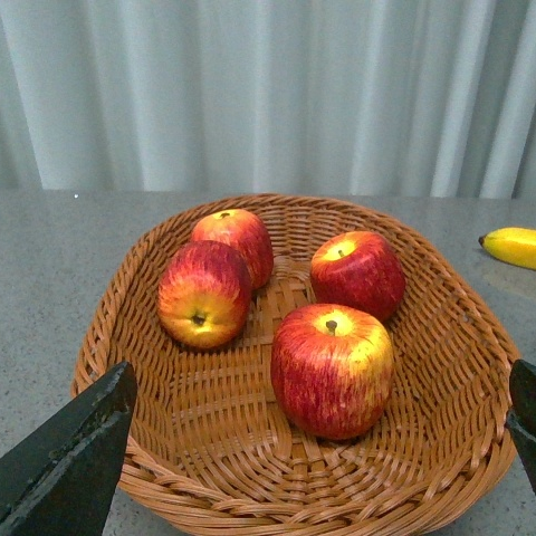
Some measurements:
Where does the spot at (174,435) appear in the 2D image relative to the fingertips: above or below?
below
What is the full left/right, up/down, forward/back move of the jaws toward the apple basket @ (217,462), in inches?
left 1.6 / down 5.4 / forward 3.1
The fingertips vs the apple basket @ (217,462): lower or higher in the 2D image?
higher
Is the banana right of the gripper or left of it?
right
